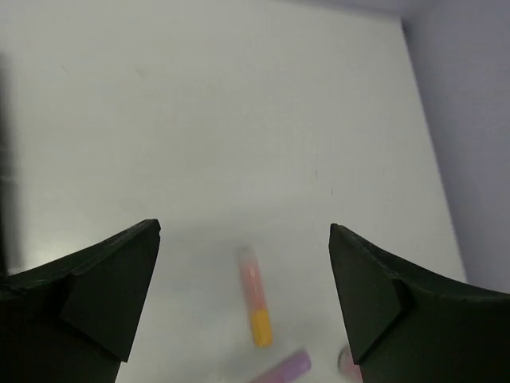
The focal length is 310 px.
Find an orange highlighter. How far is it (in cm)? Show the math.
Position in the image: (249, 265)
Opposite edges: (245, 247), (264, 346)
Apparent size = √((264 − 245)² + (346 − 247)²) = 101 px
True size ≈ 12.4 cm
Distance = focal length × true size / apparent size = 310 × 12.4 / 101 = 38.1 cm
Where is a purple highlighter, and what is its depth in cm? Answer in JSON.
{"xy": [296, 365], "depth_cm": 40.3}
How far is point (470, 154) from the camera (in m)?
0.597
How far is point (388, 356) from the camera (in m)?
0.083
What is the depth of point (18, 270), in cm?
30.6
